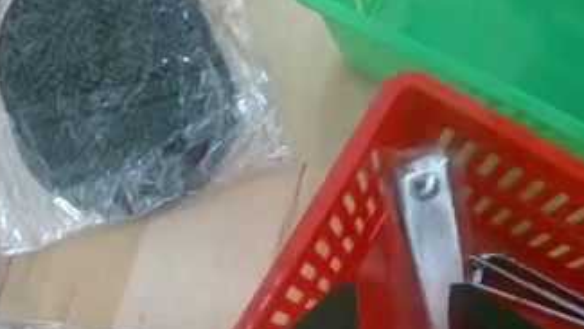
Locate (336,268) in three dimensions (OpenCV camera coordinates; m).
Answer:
(0.014, 0.032, 0.175)

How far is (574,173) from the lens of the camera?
0.136 meters

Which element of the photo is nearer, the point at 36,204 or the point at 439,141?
the point at 439,141

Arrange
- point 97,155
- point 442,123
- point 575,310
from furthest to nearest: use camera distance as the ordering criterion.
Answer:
point 97,155 > point 575,310 > point 442,123

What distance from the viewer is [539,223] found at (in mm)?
162

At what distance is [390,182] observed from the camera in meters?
0.170

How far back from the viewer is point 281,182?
201mm

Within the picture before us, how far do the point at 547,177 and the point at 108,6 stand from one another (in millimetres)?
155

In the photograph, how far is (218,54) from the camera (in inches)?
8.15

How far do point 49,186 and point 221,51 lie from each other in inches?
2.86

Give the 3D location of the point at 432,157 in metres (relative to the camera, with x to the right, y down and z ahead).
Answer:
(0.039, -0.002, 0.160)

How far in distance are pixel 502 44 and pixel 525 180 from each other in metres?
0.076

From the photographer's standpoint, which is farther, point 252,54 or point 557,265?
point 252,54

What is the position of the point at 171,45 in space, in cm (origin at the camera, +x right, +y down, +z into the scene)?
(-4.0, -4.0, 20.7)

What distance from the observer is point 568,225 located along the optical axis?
154 millimetres

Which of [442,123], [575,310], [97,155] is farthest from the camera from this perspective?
[97,155]

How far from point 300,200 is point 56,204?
0.263ft

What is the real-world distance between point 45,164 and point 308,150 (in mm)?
86

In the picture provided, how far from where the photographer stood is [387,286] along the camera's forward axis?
0.617ft

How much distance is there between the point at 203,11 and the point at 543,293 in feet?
0.496

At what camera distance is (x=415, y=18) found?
0.692ft

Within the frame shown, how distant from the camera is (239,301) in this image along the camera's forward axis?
191mm
